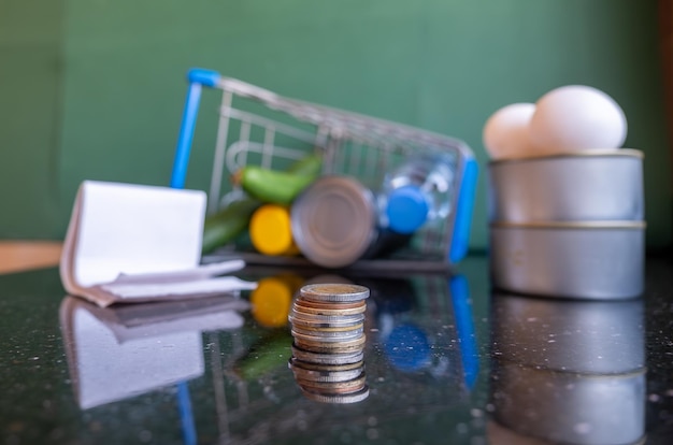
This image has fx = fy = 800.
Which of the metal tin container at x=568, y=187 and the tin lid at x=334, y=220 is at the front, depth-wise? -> the metal tin container
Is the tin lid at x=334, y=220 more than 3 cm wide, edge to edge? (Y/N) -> Y
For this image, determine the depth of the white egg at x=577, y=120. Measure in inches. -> 16.6 in
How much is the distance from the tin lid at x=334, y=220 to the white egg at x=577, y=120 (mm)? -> 190 mm
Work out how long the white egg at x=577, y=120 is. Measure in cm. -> 5.1 cm
